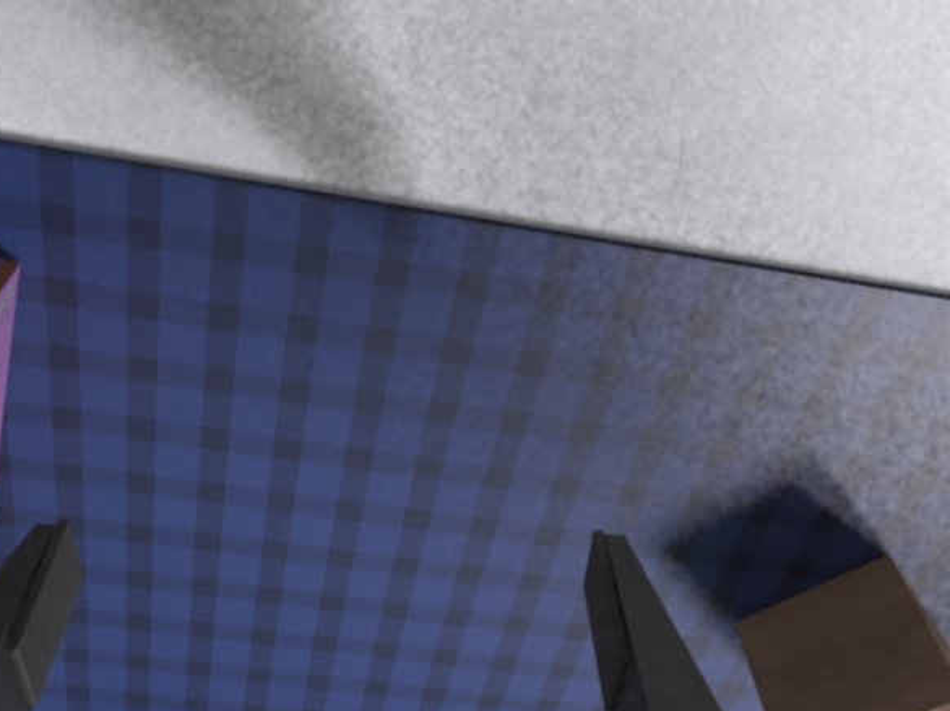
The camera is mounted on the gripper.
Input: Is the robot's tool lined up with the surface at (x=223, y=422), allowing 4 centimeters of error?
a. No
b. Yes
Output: b. Yes
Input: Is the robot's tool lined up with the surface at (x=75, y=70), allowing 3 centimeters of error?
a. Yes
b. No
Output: b. No
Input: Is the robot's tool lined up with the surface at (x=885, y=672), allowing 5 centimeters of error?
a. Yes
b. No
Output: b. No
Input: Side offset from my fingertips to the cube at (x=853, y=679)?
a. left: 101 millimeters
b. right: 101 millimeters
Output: b. right: 101 millimeters
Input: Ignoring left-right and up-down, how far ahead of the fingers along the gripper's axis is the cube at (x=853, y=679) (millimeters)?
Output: 20 millimeters.
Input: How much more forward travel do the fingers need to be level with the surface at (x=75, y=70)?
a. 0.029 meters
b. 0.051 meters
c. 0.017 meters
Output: b. 0.051 meters
